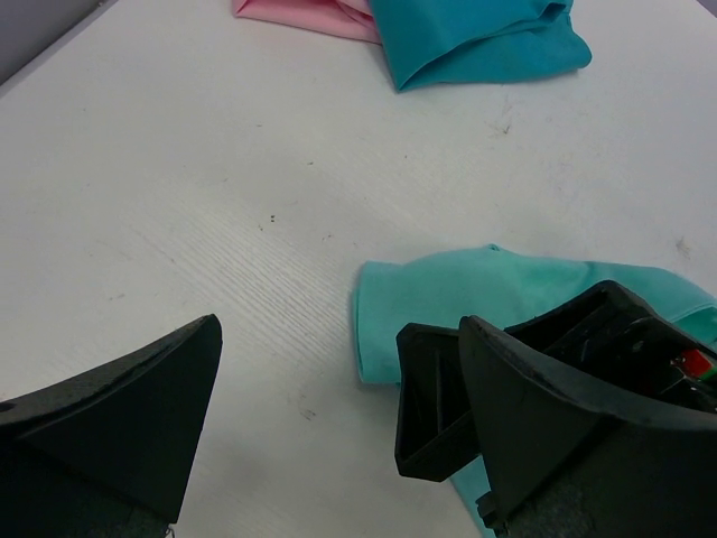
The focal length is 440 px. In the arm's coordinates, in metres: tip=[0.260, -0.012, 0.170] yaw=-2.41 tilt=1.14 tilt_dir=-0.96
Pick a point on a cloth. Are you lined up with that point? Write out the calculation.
Cloth: at (337, 17)
Going straight down, the gripper lands at: (292, 351)
Gap right in the image: about 0.022 m
Gap up in the image: about 0.255 m
Image right, in the arm's axes = (cos(yaw), sin(yaw)) = (cos(-2.41), sin(-2.41)) = (-0.744, -0.668)
Image up, in the arm's axes = (-sin(yaw), cos(yaw)) = (0.668, -0.744)
Move = gap right * image right + gap up * image up = 0.022 * (-0.744, -0.668) + 0.255 * (0.668, -0.744) = (0.154, -0.204) m
New position = tip + move = (0.260, -0.012) + (0.154, -0.204) = (0.414, -0.216) m
Length of the move = sqrt(0.154^2 + (-0.204)^2) = 0.256 m
Lined up (within 0.02 m)? 0.256 >= 0.02, so no
